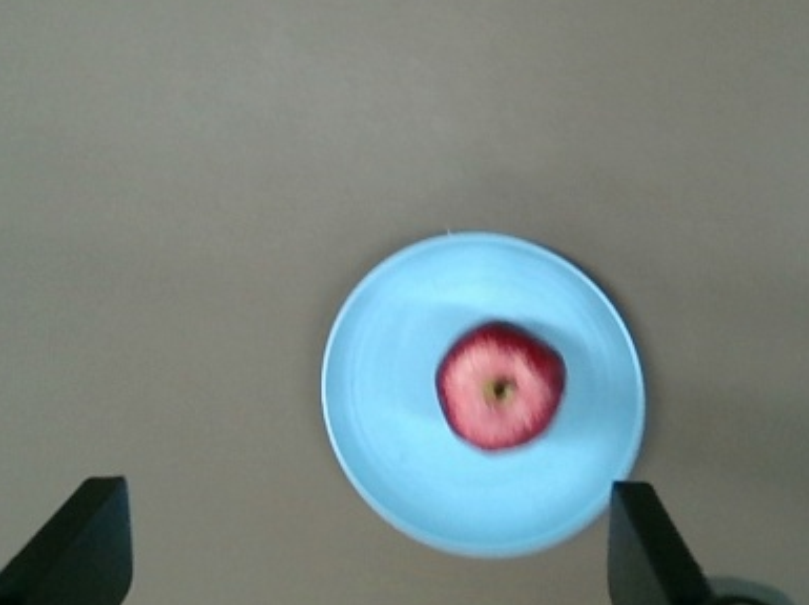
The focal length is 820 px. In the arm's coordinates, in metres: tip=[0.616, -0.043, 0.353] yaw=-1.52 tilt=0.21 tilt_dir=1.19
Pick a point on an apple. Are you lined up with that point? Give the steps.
Apple: pixel (501, 379)
Going straight down, the gripper lands at: (502, 331)
Error right in the picture ≈ 0.000 m
Error up in the picture ≈ -0.025 m
Picture right, in the arm's axes = (cos(yaw), sin(yaw)) = (cos(-1.52), sin(-1.52)) = (0.051, -0.999)
Picture up, in the arm's axes = (-sin(yaw), cos(yaw)) = (0.999, 0.051)
Move = error right · picture right + error up · picture up = 0.000 · (0.051, -0.999) + (-0.025) · (0.999, 0.051) = (-0.025, -0.001) m
Goal = tip + move = (0.616, -0.043) + (-0.025, -0.001) = (0.591, -0.044) m
Distance to move = √((-0.025)² + (-0.001)²) = 0.025 m
Lined up (within 0.02 m)? 0.025 ≥ 0.02, so no
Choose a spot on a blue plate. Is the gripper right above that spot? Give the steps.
Blue plate: pixel (467, 501)
Going straight down, the gripper lands at: (502, 331)
Error right in the picture ≈ -0.030 m
Error up in the picture ≈ -0.119 m
Picture right, in the arm's axes = (cos(yaw), sin(yaw)) = (cos(-1.52), sin(-1.52)) = (0.051, -0.999)
Picture up, in the arm's axes = (-sin(yaw), cos(yaw)) = (0.999, 0.051)
Move = error right · picture right + error up · picture up = -0.030 · (0.051, -0.999) + (-0.119) · (0.999, 0.051) = (-0.120, 0.024) m
Goal = tip + move = (0.616, -0.043) + (-0.120, 0.024) = (0.496, -0.019) m
Distance to move = √((-0.120)² + 0.024²) = 0.122 m
Lined up (within 0.02 m)? 0.122 ≥ 0.02, so no
